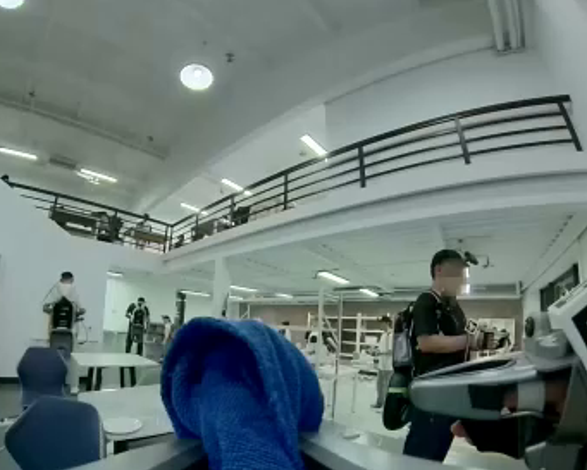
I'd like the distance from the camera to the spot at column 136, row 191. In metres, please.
7.68
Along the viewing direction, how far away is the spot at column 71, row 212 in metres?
4.38
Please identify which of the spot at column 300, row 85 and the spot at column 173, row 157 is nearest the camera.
spot at column 300, row 85
